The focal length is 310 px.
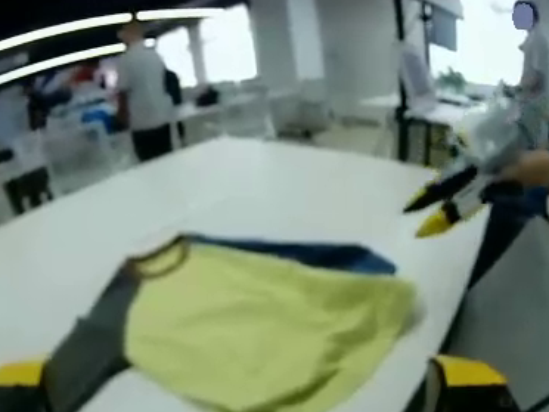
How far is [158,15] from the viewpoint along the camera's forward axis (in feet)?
15.401

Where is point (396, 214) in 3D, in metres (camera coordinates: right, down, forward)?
(0.260, 0.015, 0.635)

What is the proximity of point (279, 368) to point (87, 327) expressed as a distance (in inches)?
11.27

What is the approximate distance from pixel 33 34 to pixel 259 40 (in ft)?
12.016

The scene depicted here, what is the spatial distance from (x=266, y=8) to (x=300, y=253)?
472.0 centimetres

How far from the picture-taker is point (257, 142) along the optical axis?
128.7 centimetres

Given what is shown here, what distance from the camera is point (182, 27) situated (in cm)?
544.4

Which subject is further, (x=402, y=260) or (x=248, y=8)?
(x=248, y=8)

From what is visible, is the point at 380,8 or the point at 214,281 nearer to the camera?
the point at 214,281

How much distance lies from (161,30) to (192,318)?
6720 mm

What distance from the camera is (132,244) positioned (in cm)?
60.7

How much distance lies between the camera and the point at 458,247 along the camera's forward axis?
0.505 m

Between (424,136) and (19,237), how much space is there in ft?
7.407

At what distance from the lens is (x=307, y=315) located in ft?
1.274

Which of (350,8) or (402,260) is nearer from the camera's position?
(402,260)

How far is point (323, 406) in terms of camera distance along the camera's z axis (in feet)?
0.886

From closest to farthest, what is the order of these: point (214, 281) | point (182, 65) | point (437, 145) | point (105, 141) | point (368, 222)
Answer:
point (214, 281) < point (368, 222) < point (105, 141) < point (437, 145) < point (182, 65)

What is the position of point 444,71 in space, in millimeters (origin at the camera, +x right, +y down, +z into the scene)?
(2041, -1607, 3084)

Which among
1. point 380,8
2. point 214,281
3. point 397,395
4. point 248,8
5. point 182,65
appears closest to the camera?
point 397,395

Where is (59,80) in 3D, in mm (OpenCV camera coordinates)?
(-3798, -2405, 4413)

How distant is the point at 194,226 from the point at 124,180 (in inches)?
20.37

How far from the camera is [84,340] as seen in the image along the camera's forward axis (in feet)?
1.149

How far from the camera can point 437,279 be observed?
435mm
